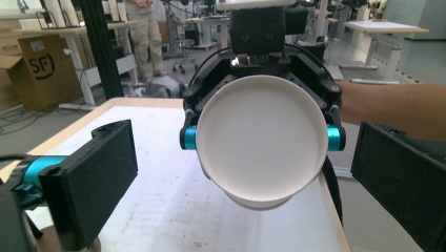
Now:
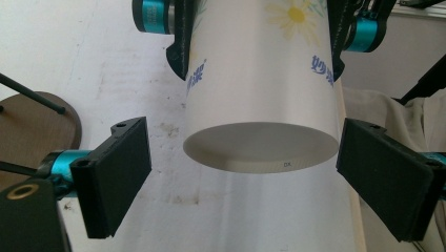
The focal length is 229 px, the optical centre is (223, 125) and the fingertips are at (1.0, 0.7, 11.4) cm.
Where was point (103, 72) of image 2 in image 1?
[133, 210]
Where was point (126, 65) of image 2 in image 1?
[153, 206]
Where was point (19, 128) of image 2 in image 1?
out of view
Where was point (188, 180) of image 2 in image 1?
out of view
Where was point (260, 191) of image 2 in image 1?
out of view
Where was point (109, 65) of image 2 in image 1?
[140, 205]
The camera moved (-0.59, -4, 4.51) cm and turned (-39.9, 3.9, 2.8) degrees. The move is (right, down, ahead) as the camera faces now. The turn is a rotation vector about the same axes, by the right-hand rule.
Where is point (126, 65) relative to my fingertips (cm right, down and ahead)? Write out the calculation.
Same point in image 1: (153, 206)
Lens distortion: small
Without the rotation = (153, 206) rotated by (39.9, -3.9, -2.8) degrees = (135, 44)
Shift in y = 44 - 65 = -21 px
Pixels from centre = 44 - 125 = -81 px
Depth = (focal length * move down - pixels from centre * move ahead) / shift = (229 * (-4) - (-81) * 4.51) / (-21) = (-916 - (-365.31)) / (-21) = -550.69 / (-21) = 26.2 cm
Right of the camera = (x - centre x) * depth / focal length = (126 - 223) * 26.2 / 229 = -11.1 cm
Down from the camera = (y - centre y) * depth / focal length = (65 - 125) * 26.2 / 229 = -6.9 cm
From the fingertips = (right, down, depth) - fingertips = (-11.1, -6.9, 26.2) - (1.0, 0.7, 11.4) = (-12.1, -7.6, 14.8) cm
If I closed now, would that point be between the fingertips? no
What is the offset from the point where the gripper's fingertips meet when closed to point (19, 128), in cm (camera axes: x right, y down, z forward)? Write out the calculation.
Same point in image 1: out of view, so can't triangulate
Depth ~ 22.5 cm
Right of the camera ~ -20.2 cm
Down from the camera ~ 0.3 cm
From the fingertips = (right, down, depth) - fingertips = (-20.2, 0.3, 22.5) - (1.0, 0.7, 11.4) = (-21.2, -0.4, 11.1) cm
If I closed now, would that point be between the fingertips? no
